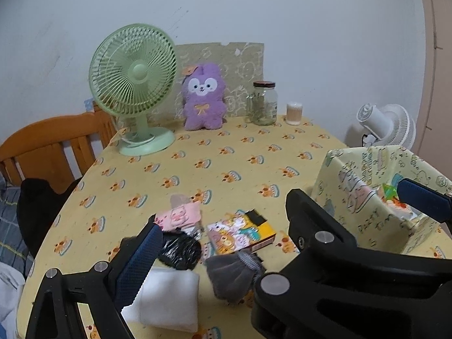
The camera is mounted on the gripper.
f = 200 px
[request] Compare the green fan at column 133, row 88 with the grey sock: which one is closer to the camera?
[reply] The grey sock, it seems.
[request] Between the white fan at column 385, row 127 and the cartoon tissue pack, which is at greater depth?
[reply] Looks like the white fan.
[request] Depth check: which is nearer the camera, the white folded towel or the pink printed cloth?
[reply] The nearer one is the white folded towel.
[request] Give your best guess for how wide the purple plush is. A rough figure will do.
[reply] Approximately 0.13 meters.
